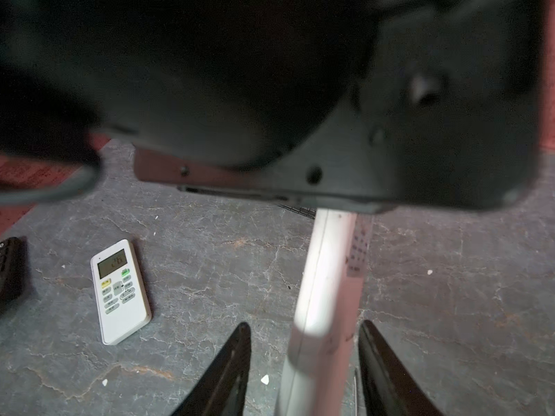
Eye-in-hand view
Query: To grasp the white remote control, what opening width is needed? I need it in centimeters. Answer in JSON.
Result: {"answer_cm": 6.6}
Query: Along whichever side is longest, how long is the white remote control? I need it in centimeters. Answer in JSON.
Result: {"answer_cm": 13.2}
